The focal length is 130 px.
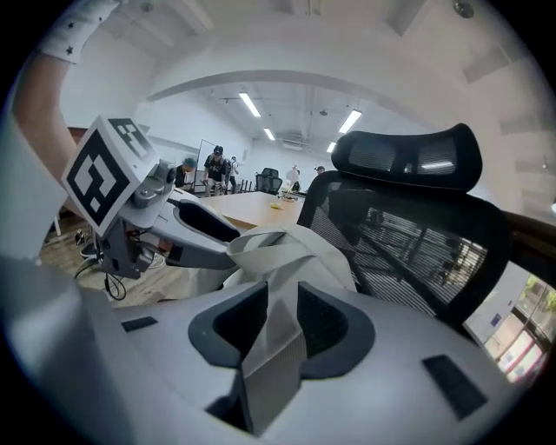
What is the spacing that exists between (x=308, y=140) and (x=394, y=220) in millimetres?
6444

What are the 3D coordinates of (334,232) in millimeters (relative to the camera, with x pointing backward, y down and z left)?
(-334, 38, -146)

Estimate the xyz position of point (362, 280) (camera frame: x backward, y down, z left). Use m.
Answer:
(-0.233, 0.129, -0.172)

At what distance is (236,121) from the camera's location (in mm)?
4276

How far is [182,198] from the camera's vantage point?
0.538 ft

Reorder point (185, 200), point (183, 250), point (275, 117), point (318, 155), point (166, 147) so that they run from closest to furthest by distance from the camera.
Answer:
point (183, 250)
point (185, 200)
point (166, 147)
point (275, 117)
point (318, 155)

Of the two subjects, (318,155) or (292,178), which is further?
(318,155)

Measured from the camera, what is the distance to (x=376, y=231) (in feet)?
0.81

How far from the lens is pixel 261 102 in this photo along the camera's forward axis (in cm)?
326.0

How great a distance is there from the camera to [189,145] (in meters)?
2.96

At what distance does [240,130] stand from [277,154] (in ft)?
6.33

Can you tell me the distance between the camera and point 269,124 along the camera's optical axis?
15.776ft

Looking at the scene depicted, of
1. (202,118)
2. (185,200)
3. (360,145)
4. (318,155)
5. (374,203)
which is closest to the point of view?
(185,200)

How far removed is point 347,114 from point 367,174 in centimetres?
455.9

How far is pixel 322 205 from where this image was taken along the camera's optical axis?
1.278 ft

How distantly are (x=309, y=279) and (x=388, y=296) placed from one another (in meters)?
0.20

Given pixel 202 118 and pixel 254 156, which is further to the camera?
pixel 254 156

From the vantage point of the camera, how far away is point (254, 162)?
580.5 centimetres

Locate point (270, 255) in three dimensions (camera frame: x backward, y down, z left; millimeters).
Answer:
(-131, 38, 10)

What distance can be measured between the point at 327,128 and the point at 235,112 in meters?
3.41

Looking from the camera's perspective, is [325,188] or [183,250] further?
[325,188]

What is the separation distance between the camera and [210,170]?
97.92 inches

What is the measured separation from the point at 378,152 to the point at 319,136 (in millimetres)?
6134
